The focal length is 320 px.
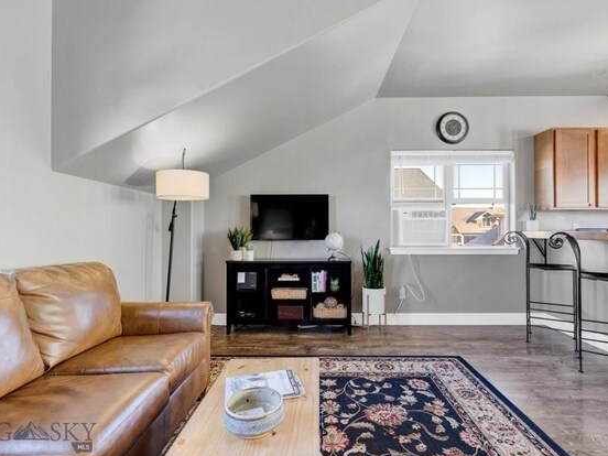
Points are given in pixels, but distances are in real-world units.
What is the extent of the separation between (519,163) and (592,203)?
31.5 inches

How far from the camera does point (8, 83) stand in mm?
1858

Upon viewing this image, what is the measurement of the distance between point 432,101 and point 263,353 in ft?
10.7

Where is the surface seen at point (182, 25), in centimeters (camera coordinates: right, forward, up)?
(-77, 205, 128)

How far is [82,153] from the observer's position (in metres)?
2.14

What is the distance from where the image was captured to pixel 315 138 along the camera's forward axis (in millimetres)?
3676

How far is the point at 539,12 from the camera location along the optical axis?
7.04ft

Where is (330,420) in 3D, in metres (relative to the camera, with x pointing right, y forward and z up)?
(0.16, 1.80, -1.08)

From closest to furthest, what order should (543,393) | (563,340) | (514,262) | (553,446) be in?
(553,446)
(543,393)
(563,340)
(514,262)

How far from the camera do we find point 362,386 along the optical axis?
2178 mm

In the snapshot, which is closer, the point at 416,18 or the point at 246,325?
the point at 416,18

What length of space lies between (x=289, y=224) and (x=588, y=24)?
9.80 feet

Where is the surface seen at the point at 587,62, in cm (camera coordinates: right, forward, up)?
(258, 280, 151)

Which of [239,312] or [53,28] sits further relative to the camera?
[239,312]

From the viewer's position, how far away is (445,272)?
362 centimetres

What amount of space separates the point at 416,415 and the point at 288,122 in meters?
2.65

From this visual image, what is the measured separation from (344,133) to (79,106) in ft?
8.15

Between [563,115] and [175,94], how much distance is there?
4084 millimetres

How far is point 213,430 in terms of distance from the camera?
1131mm

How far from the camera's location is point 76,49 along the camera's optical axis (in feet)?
7.08

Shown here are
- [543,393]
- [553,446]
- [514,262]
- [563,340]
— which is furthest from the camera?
[514,262]

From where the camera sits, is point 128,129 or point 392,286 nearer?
point 128,129

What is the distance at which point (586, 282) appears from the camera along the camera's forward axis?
2.83 metres
